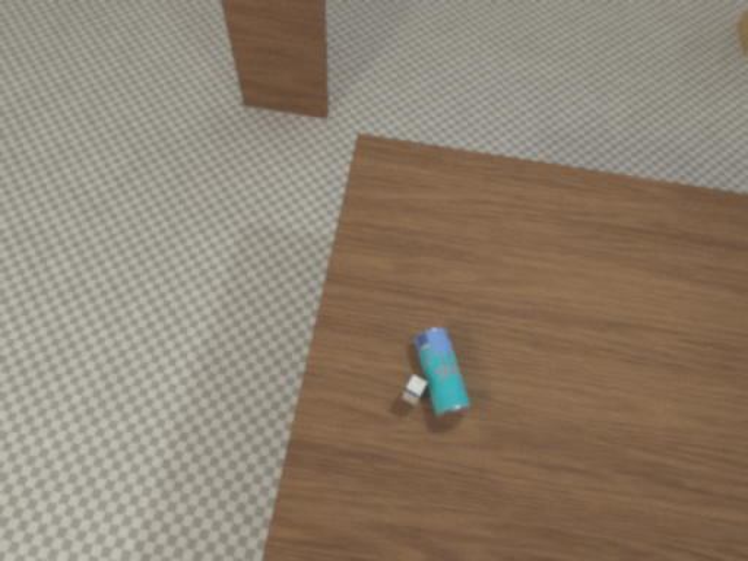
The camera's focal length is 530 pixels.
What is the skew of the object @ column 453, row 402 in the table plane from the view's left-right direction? 77 degrees
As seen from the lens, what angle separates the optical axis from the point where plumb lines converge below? 27 degrees
